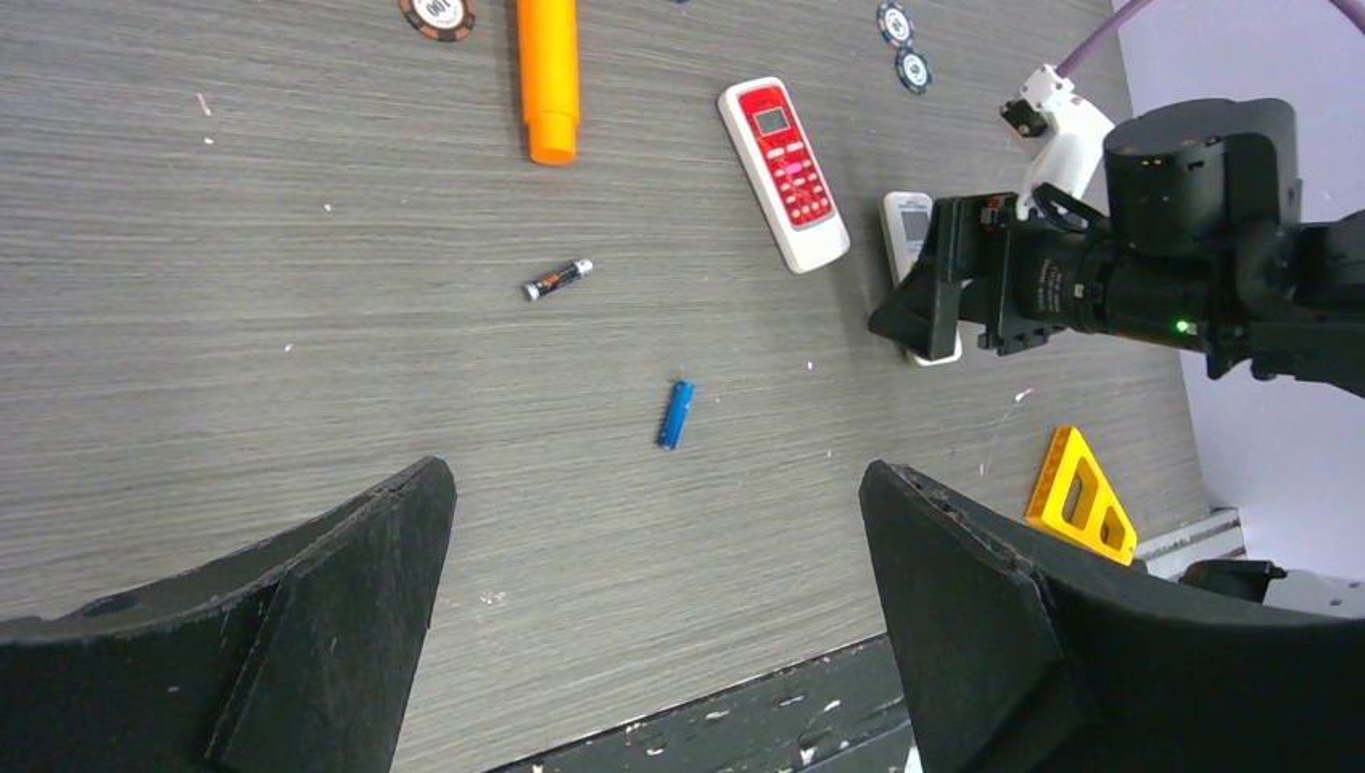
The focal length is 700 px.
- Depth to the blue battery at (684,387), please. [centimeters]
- 42.0 centimeters
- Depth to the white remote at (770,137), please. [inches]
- 18.5 inches
